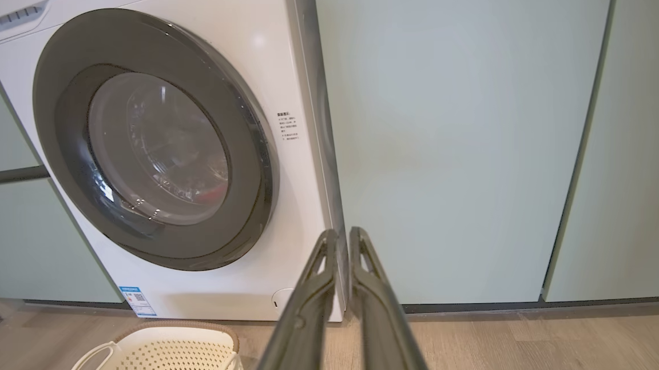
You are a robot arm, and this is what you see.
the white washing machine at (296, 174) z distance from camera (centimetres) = 53.6
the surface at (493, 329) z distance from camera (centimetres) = 64.0
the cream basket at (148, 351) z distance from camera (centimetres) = 61.8
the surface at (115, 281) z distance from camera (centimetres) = 76.2
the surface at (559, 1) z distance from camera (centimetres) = 37.7
